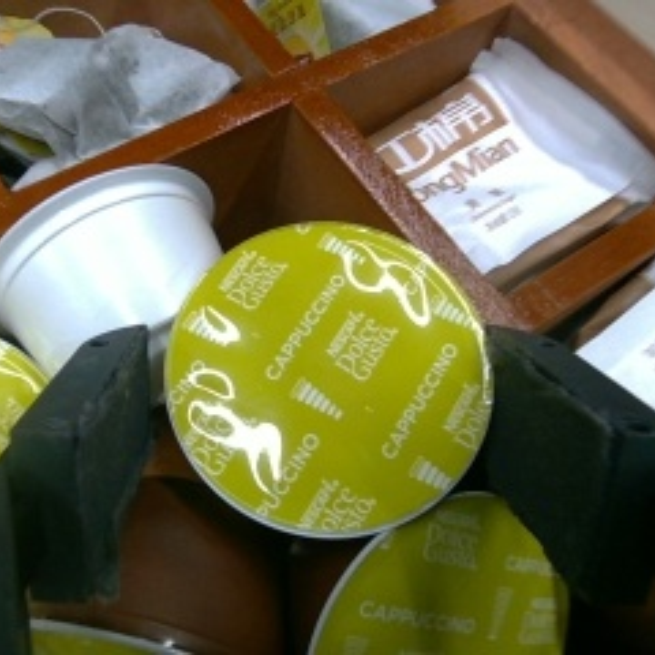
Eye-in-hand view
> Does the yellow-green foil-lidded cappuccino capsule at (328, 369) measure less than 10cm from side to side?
Yes.
